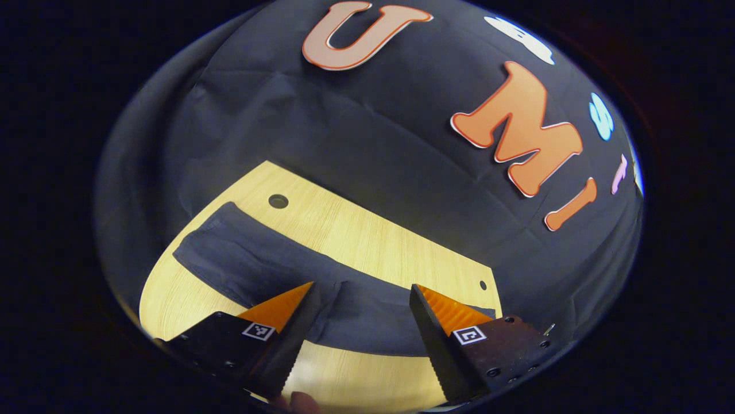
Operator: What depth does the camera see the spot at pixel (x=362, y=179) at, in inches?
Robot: 21.5 inches
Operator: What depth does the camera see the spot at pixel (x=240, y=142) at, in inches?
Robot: 19.7 inches
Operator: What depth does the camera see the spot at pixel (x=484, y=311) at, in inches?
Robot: 20.7 inches
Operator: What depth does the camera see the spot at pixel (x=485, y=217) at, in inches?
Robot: 20.5 inches
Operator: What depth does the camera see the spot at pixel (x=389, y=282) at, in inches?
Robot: 18.0 inches
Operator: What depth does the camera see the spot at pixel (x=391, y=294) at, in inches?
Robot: 16.7 inches
